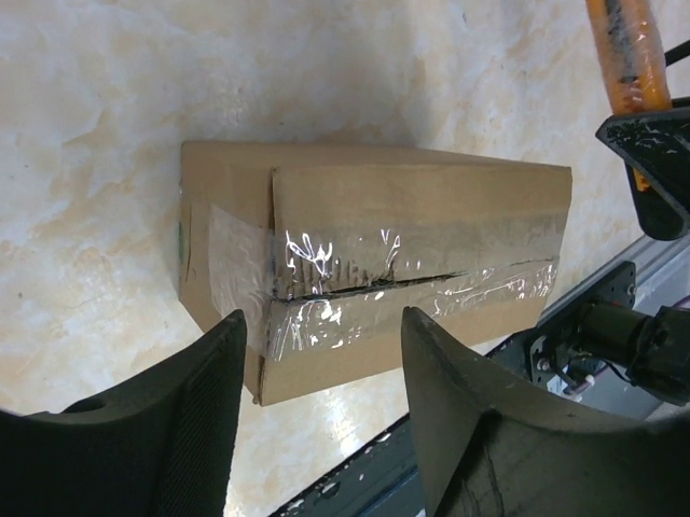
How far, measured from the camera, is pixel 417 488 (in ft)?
1.490

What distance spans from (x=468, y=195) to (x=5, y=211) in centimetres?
21.8

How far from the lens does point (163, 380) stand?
87mm

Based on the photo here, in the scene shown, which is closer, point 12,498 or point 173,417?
point 12,498

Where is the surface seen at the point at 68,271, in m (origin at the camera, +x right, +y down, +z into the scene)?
(-0.145, 0.007, 0.237)

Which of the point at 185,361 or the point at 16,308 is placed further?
the point at 16,308

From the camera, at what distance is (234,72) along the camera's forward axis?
0.849ft

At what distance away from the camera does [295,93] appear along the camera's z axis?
28.3 cm

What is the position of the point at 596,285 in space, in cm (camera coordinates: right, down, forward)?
(28.9, 3.2, 54.3)

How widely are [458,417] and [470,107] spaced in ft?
1.076

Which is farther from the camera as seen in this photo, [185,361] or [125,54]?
[125,54]

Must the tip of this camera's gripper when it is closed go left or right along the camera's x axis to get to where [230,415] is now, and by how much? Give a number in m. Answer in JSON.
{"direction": "left", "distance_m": 0.023}

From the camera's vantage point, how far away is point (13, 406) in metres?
0.239

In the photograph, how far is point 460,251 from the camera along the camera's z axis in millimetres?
213

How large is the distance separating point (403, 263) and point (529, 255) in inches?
3.41

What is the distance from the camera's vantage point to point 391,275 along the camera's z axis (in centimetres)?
19.4

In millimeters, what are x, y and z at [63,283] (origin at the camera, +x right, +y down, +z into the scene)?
(-148, 13, 237)

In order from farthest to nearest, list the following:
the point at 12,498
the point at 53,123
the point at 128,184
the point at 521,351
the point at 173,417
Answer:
1. the point at 521,351
2. the point at 128,184
3. the point at 53,123
4. the point at 173,417
5. the point at 12,498

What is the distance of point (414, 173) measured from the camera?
191 mm

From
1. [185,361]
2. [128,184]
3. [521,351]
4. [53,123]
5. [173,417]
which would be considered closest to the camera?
[173,417]

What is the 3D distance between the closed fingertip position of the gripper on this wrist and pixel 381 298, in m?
0.052

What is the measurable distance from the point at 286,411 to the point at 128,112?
230mm

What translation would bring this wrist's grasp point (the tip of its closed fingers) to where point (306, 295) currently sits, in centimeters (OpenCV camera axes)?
(-0.9, -0.5, 2.7)

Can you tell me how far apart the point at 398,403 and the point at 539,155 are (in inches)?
10.19

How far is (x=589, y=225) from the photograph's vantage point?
512 mm

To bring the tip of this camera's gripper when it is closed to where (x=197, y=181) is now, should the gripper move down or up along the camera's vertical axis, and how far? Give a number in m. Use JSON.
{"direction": "up", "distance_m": 0.057}

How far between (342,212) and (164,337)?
0.162 m
